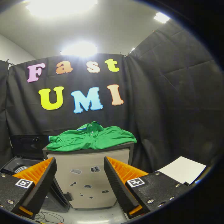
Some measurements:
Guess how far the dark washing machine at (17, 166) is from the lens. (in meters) 0.409 m
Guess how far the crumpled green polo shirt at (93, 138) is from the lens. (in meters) 0.456 m
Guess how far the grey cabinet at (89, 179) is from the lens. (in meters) 0.382 m
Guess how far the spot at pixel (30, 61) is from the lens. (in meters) 0.936 m
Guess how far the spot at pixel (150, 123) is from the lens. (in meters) 1.099 m
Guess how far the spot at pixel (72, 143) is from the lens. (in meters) 0.409 m
